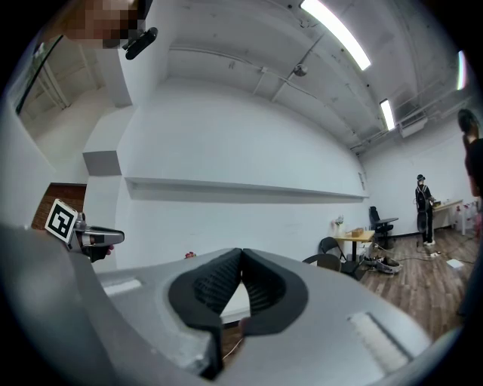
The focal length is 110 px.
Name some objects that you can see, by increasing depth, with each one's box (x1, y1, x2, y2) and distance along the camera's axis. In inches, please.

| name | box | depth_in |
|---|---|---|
| black office chair | [303, 254, 342, 272] | 38.8 |
| white flower vase | [335, 224, 345, 237] | 60.0 |

